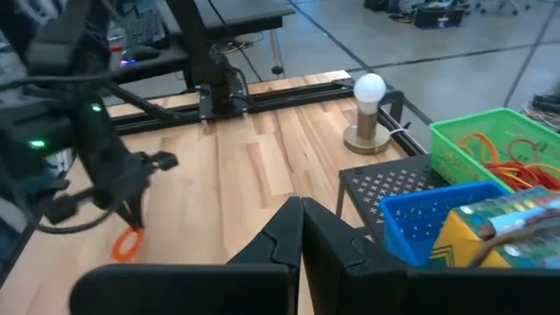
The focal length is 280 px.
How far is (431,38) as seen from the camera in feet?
11.645

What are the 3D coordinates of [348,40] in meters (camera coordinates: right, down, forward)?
(0.923, -1.554, 3.687)

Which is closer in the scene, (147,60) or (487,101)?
(147,60)

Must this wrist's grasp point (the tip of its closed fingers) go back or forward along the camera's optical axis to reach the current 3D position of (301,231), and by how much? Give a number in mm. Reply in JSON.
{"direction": "back", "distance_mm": 29}

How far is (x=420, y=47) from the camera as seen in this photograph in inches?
130.79

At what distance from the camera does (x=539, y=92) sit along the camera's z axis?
2.356 m

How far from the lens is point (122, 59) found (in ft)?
3.184

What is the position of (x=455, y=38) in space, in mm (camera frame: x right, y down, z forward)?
(2186, -1488, 3459)

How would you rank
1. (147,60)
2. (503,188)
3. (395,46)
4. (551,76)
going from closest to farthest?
(503,188) < (147,60) < (551,76) < (395,46)

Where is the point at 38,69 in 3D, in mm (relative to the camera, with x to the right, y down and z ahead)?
(-266, -100, 312)

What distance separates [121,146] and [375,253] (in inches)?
15.79

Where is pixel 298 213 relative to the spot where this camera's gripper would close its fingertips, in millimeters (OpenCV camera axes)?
(-4, -2, -21)

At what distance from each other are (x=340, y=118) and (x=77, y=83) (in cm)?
54.5

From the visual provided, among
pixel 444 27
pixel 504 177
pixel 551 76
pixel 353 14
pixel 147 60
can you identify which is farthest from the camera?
pixel 353 14

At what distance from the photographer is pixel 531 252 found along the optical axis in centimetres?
15.1

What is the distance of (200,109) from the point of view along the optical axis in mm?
754

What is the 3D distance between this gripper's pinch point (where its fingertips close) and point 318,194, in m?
0.415

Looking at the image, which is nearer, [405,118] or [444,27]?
[405,118]

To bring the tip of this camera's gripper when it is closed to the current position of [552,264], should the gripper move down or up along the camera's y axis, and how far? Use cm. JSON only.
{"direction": "down", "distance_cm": 3.5}

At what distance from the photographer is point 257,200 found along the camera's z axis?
1.696 ft

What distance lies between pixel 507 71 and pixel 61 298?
356.8cm

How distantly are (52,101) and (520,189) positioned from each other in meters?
0.509

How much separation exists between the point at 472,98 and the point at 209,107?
8.051 ft

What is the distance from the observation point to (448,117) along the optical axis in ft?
7.098

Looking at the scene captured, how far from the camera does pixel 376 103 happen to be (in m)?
0.556

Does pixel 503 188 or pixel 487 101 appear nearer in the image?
pixel 503 188

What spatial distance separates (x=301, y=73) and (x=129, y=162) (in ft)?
9.197
